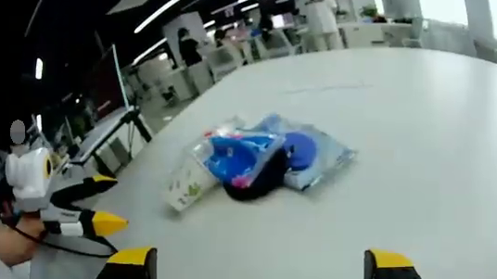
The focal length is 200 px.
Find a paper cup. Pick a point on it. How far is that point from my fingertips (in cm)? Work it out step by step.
Where the fingertips would meet: at (272, 237), depth ≈ 12.8 cm
Paper cup: at (192, 181), depth ≈ 29.0 cm
Forward = object depth - fingertip depth = 29.0 - 12.8 = 16.2 cm
Right of the fingertips ≈ -11.0 cm
Down from the fingertips ≈ -1.9 cm
Total distance = √(forward² + right² + down²) = √(16.2² + (-11.0)² + (-1.9)²) = 19.7 cm
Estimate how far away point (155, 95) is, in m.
4.362
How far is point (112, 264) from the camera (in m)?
0.069
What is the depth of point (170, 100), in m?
4.124
